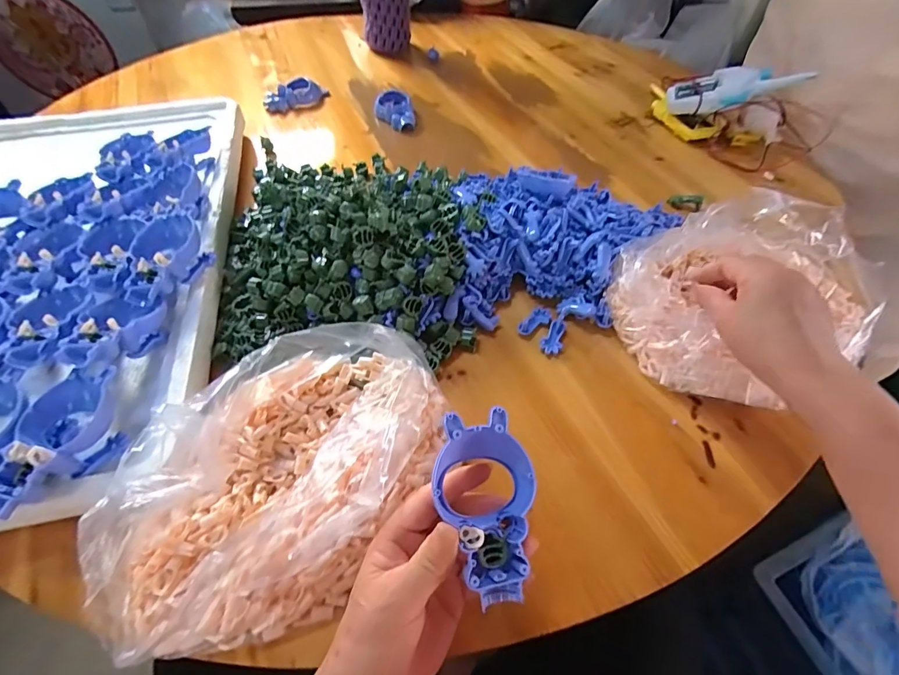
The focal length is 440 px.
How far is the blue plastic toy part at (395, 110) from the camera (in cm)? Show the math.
Opposite edges: (395, 89), (395, 130)
Physical size ≈ 6.3 cm
Size in pixels = 130 - 89 = 41 px
Distance = focal length * physical size / size in pixels = 440 * 6.3 / 41 = 67.6 cm
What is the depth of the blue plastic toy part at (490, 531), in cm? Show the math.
Opposite edges: (451, 412), (484, 611)
Physical size ≈ 11.6 cm
Size in pixels = sqrt((484 - 451)^2 + (611 - 412)^2) = 202 px
Distance = focal length * physical size / size in pixels = 440 * 11.6 / 202 = 25.3 cm
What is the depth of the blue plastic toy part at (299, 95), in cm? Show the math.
Opposite edges: (262, 104), (328, 90)
Physical size ≈ 10.6 cm
Size in pixels = sqrt((328 - 262)^2 + (104 - 90)^2) = 67 px
Distance = focal length * physical size / size in pixels = 440 * 10.6 / 67 = 69.6 cm
